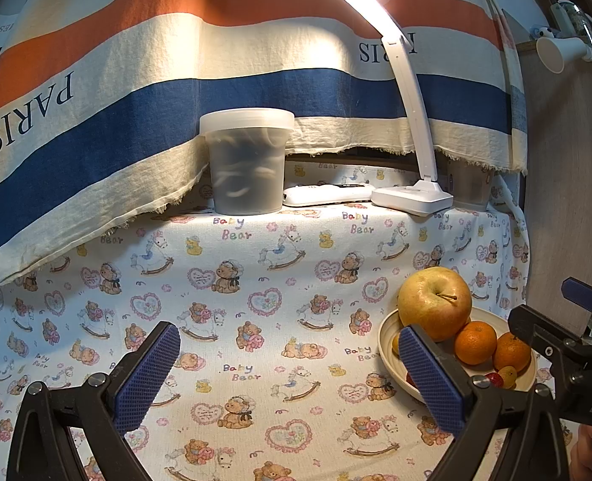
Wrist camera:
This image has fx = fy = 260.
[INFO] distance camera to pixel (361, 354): 10.2 inches
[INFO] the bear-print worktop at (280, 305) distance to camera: 10.8 inches
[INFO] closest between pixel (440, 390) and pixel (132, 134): pixel (440, 390)
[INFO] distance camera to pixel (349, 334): 11.4 inches
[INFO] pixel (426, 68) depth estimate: 10.2 inches
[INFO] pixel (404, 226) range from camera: 11.4 inches
